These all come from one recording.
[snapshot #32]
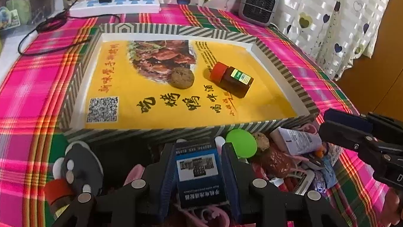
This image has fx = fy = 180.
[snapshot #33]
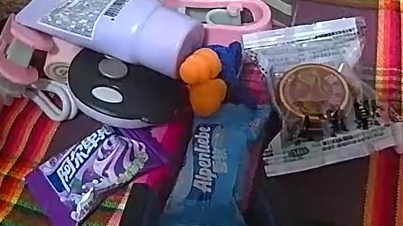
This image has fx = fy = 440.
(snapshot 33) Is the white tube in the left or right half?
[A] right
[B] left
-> [B]
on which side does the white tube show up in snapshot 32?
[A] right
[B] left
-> [A]
